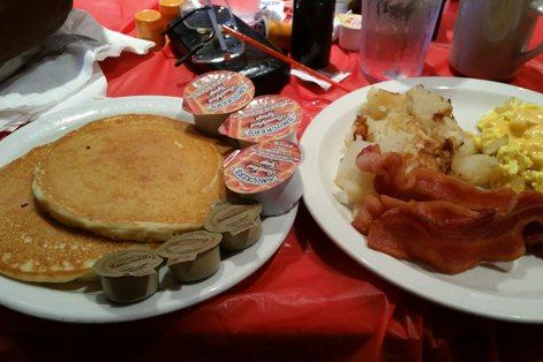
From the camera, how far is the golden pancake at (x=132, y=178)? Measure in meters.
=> 0.441 m
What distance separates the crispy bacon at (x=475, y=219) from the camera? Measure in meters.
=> 0.401 m
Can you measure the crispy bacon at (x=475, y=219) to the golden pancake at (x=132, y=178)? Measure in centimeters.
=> 24.0 cm
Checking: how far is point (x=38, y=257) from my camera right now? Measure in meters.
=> 0.389 m
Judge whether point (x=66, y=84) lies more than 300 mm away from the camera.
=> yep
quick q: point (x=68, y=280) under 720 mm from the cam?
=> yep
